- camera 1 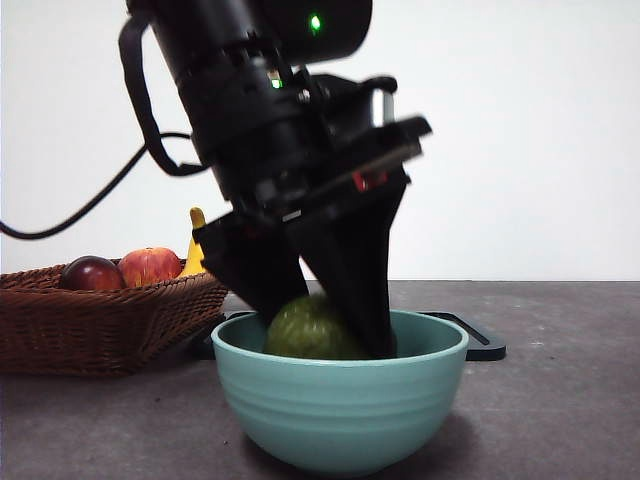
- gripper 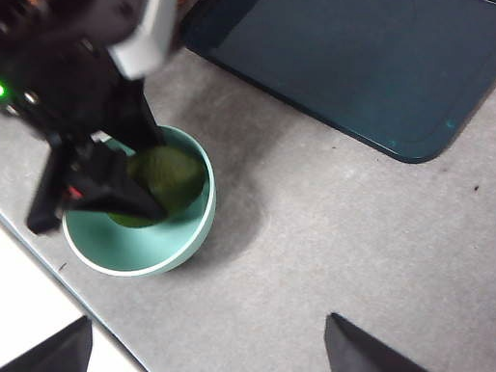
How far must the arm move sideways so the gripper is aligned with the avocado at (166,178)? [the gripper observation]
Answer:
Left: 2.9 centimeters.
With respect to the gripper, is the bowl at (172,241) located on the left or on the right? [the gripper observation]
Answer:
Left.
